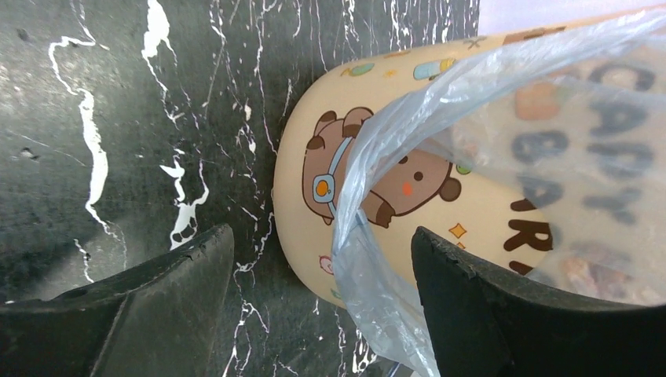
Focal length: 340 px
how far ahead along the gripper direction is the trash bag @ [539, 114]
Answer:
0.030 meters
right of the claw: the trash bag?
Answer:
yep
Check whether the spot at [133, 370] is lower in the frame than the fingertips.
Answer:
yep
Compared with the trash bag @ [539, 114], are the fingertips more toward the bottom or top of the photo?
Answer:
bottom
